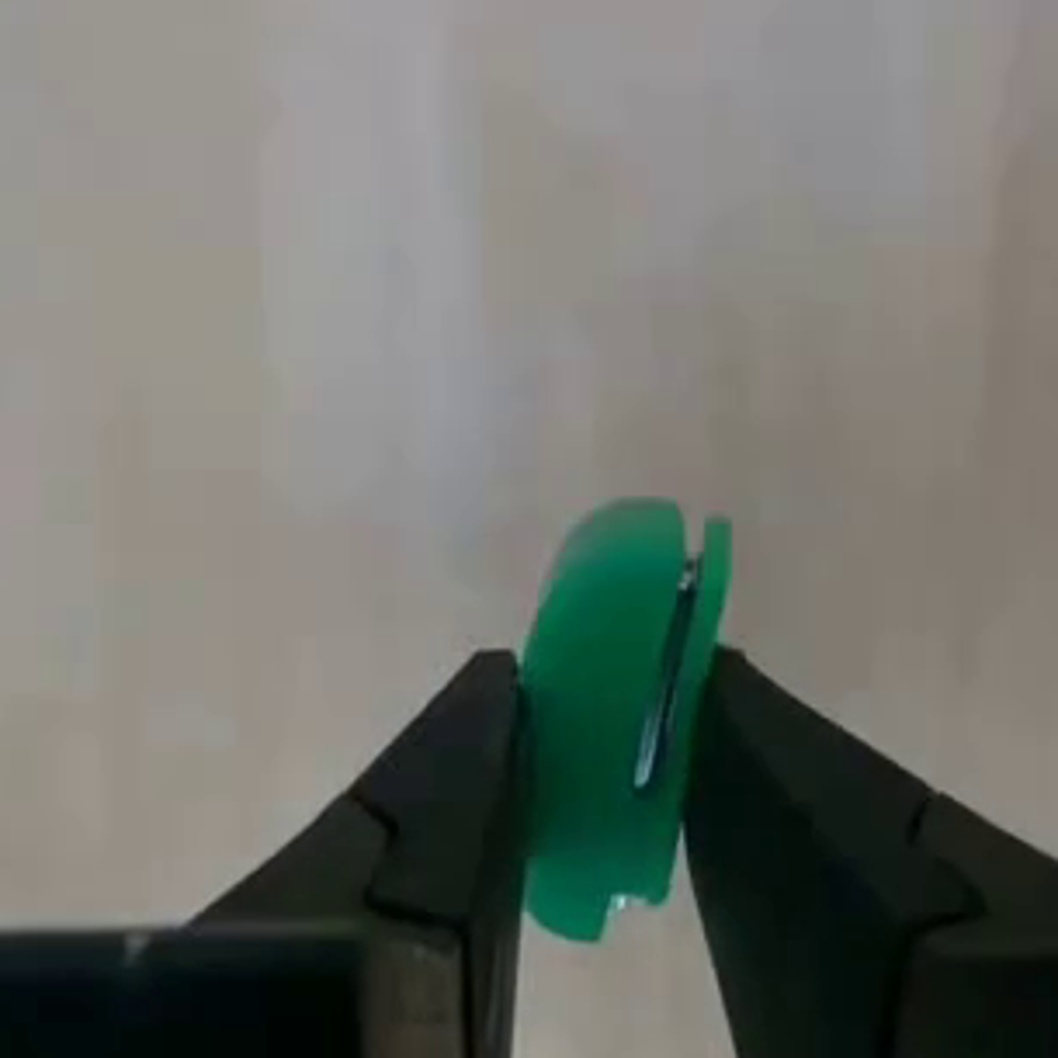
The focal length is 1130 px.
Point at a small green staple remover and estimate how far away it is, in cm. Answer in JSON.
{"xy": [612, 709], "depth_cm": 9.5}
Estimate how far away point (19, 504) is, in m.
0.155
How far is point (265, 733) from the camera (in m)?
0.155
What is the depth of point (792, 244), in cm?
13.4
